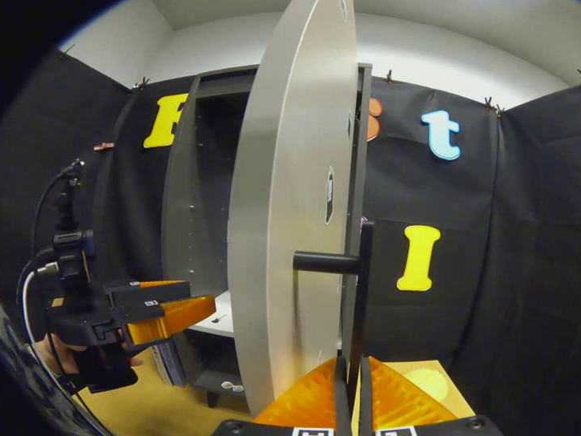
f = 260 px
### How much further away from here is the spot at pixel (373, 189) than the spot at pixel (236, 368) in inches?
Around 13.3 in deeper.

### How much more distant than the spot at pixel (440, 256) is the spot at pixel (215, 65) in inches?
It's 10.4 in deeper.

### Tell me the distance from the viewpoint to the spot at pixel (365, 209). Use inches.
Roughly 35.6 in from the viewpoint.

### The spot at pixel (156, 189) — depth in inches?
It's roughly 37.8 in from the lens.

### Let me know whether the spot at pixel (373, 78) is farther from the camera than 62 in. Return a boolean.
false

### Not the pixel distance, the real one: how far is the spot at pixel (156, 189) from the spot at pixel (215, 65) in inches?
Roughly 31.4 in in a straight line.

